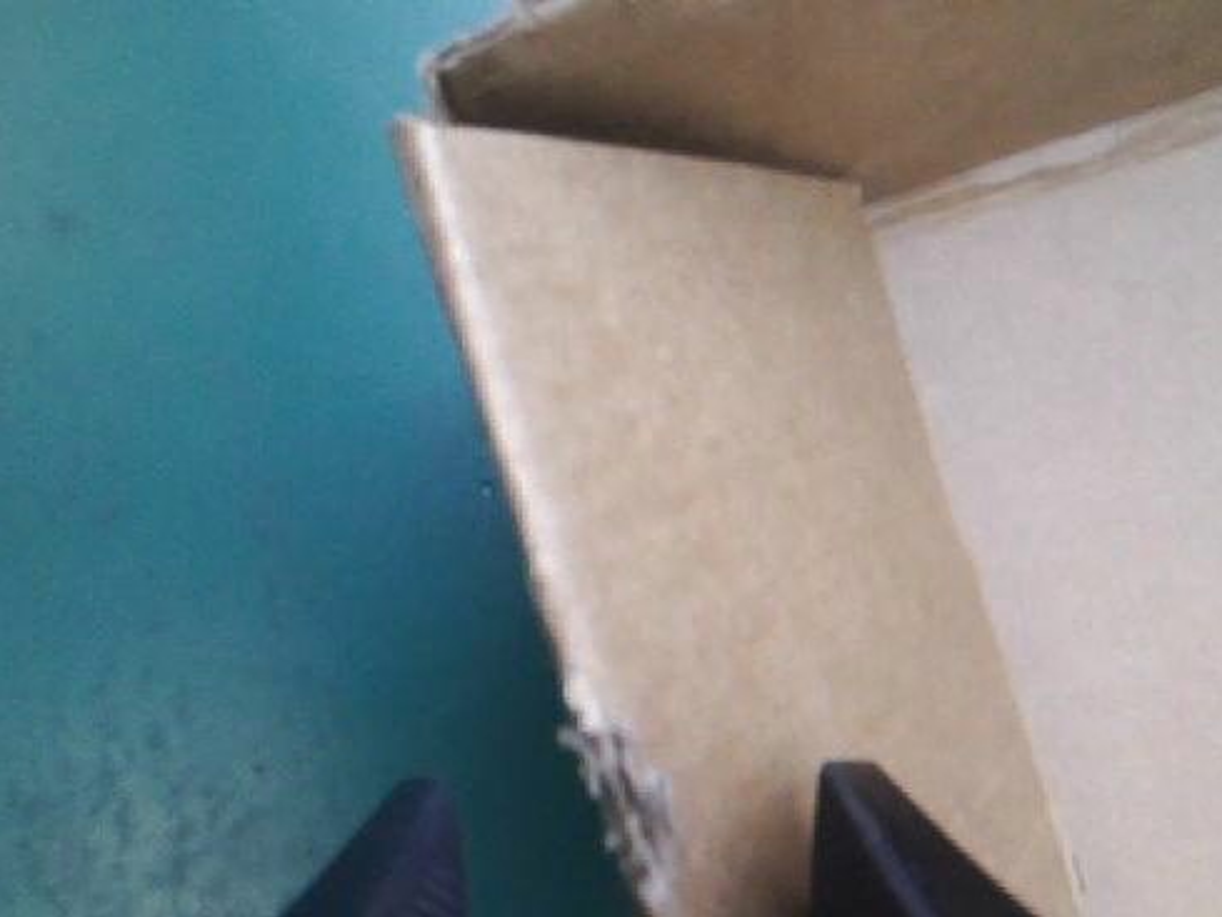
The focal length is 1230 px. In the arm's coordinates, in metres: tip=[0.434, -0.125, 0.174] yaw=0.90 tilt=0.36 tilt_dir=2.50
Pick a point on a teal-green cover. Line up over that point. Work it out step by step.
Teal-green cover: at (108, 500)
Going straight down, the gripper lands at: (638, 862)
Offset right in the picture ≈ -0.094 m
Offset up in the picture ≈ 0.041 m
Picture right, in the arm's axes = (cos(yaw), sin(yaw)) = (cos(0.90), sin(0.90)) = (0.622, 0.783)
Picture up, in the arm's axes = (-sin(yaw), cos(yaw)) = (-0.783, 0.622)
Move = offset right × picture right + offset up × picture up = -0.094 × (0.622, 0.783) + 0.041 × (-0.783, 0.622) = (-0.091, -0.048) m
Target = tip + move = (0.434, -0.125) + (-0.091, -0.048) = (0.343, -0.173) m
Length of the move = √((-0.091)² + (-0.048)²) = 0.103 m
Lined up already (within 0.02 m)? 0.103 ≥ 0.02, so no
